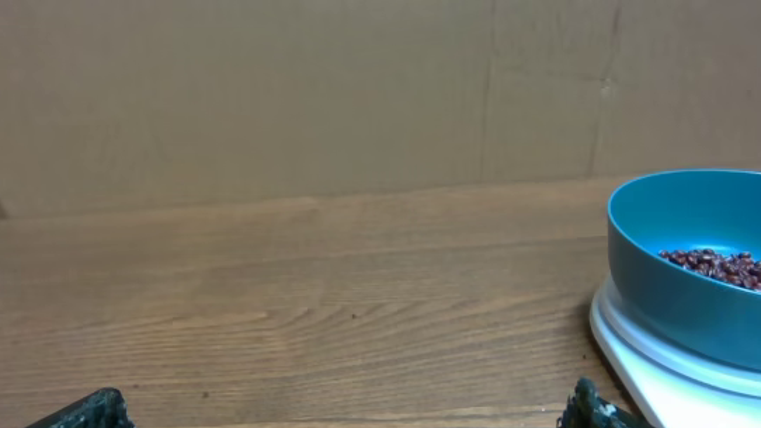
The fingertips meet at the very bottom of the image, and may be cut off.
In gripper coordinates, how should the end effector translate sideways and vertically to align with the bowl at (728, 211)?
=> 281 millimetres right / 48 millimetres down
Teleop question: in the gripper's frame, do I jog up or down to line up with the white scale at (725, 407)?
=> Down
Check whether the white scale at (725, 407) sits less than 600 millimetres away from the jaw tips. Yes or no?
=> Yes
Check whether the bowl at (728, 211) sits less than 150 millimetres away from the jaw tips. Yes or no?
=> No
